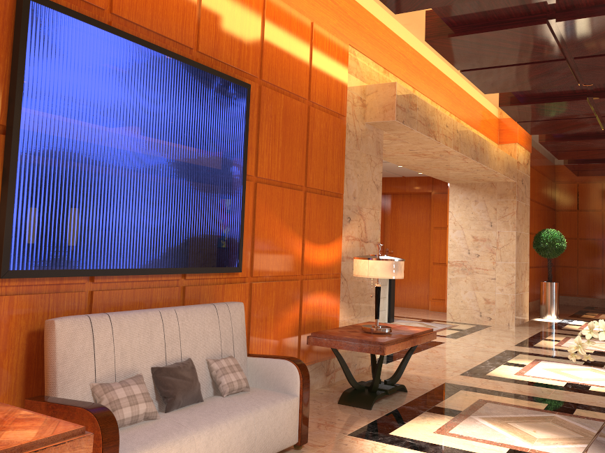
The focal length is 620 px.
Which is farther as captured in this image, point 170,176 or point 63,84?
point 170,176

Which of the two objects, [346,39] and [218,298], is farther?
[346,39]

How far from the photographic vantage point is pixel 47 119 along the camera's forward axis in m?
3.18

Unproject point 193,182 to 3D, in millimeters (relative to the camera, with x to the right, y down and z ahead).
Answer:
(-744, -301, 4205)

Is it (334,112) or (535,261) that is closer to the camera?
(334,112)

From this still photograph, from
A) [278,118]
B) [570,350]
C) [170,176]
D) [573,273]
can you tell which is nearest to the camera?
[570,350]

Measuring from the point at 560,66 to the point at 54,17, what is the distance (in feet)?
16.6

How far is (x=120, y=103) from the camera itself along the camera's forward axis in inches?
142

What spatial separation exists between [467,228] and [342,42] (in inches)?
278

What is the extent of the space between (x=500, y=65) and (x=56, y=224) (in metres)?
4.83

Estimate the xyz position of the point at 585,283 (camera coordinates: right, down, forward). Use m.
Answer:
(7.87, 1.56, 17.60)

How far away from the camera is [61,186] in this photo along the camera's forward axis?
3.27 meters

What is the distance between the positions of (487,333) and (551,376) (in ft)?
11.7

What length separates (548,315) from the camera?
44.7 ft

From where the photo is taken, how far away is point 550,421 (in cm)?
525

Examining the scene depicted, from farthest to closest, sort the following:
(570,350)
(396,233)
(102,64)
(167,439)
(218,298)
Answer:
(396,233) → (218,298) → (102,64) → (167,439) → (570,350)

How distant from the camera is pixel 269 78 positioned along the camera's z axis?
200 inches

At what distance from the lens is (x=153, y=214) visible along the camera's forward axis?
3.88 meters

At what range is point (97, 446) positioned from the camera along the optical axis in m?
2.71

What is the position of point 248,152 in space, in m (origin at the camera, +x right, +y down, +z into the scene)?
(-0.43, -0.58, 4.84)

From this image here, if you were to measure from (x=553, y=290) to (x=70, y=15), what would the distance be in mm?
12552

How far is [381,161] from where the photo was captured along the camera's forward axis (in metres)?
7.21

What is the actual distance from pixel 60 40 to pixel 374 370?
13.6ft
